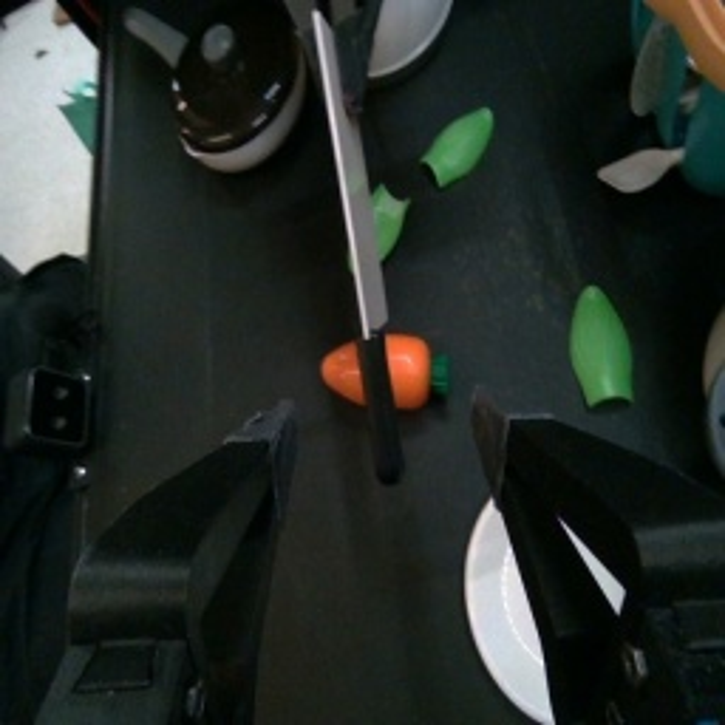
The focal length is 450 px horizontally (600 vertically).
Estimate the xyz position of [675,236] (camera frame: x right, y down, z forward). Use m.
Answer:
(0.210, -0.064, 0.294)

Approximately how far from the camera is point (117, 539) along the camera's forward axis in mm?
77

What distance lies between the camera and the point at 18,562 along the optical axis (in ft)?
1.219

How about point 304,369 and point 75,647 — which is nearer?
point 75,647

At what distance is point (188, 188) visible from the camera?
45.1 cm

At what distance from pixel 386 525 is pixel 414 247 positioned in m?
0.160

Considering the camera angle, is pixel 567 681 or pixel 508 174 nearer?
pixel 567 681

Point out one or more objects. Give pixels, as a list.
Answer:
- black pan (227,86)
- blade (352,157)
- carrot (409,372)

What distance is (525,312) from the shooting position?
0.312m

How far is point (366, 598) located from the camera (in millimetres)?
291

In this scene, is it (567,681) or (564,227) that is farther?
(564,227)

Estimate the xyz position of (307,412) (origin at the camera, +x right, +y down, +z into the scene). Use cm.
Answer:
(-4.3, 2.8, 34.8)

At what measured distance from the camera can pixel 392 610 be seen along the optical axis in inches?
11.17

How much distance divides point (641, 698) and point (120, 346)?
17.35 inches

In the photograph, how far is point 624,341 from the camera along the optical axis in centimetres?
28.1

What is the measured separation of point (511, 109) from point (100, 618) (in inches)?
15.05

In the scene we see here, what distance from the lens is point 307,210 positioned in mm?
397

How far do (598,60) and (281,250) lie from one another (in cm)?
28.5
